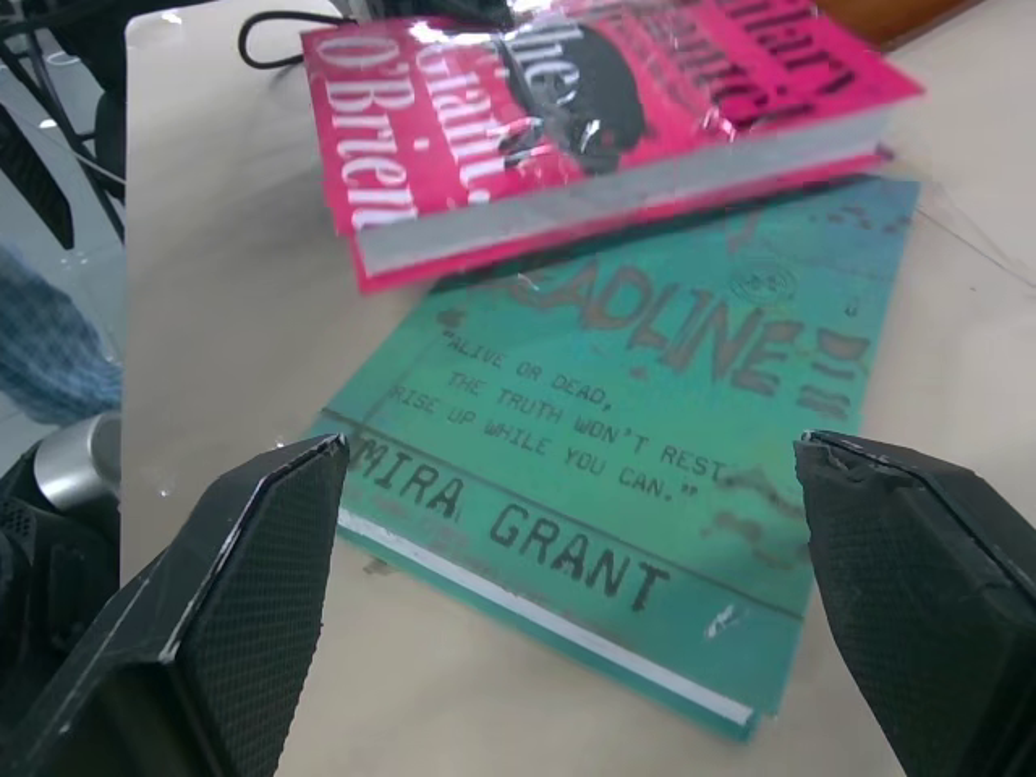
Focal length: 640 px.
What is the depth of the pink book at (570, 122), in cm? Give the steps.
Actual size: about 22.7 cm
Edges: (324, 164), (892, 69)
Size in the image = sqrt((892 - 324)^2 + (164 - 69)^2) = 576 px
Distance = focal length * actual size / size in the image = 640 * 22.7 / 576 = 25.2 cm
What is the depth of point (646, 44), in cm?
27.9
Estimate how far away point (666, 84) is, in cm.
26.0
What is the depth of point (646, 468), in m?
0.194
